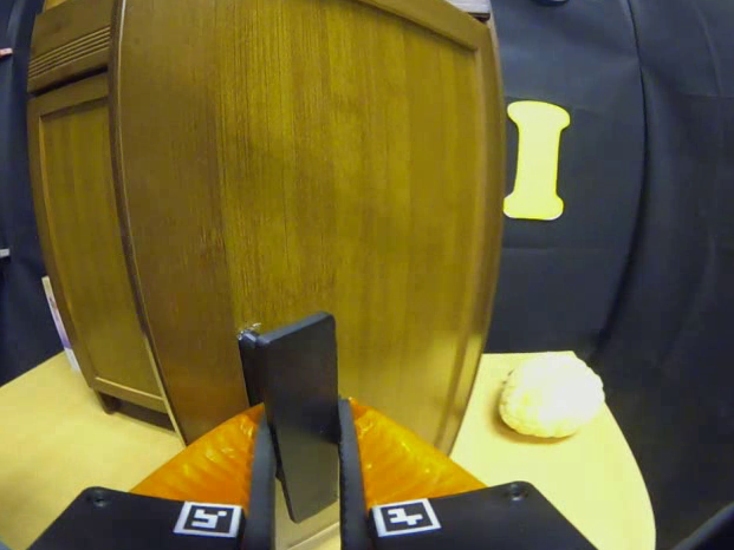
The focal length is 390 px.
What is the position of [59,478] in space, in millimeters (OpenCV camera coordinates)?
(-424, 371, 344)

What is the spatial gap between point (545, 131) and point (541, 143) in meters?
0.036

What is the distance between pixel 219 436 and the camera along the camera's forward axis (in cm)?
10.6

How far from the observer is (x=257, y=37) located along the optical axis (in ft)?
0.339

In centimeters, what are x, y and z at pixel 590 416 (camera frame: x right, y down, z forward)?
(35.1, 25.2, 47.6)

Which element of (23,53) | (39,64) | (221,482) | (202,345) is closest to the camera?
(221,482)

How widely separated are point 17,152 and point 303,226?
1.215m

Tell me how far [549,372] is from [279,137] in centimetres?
57.7

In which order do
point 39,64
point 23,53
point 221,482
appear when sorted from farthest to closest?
point 23,53
point 39,64
point 221,482

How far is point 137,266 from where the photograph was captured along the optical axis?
0.303 feet

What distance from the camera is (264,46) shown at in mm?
107

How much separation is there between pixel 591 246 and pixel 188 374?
1.063 metres

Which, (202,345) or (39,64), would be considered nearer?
(202,345)

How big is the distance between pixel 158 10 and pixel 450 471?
6.75 inches

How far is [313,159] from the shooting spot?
0.137m

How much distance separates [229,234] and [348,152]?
0.065m

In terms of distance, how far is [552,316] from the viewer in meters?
0.996

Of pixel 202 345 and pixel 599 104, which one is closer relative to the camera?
pixel 202 345

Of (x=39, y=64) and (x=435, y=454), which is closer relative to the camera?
(x=435, y=454)

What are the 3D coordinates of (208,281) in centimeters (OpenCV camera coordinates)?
(-5.0, 0.3, 11.4)

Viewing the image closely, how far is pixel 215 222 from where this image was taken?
0.369ft

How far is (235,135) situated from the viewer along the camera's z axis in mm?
111

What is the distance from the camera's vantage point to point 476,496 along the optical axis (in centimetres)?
7.3
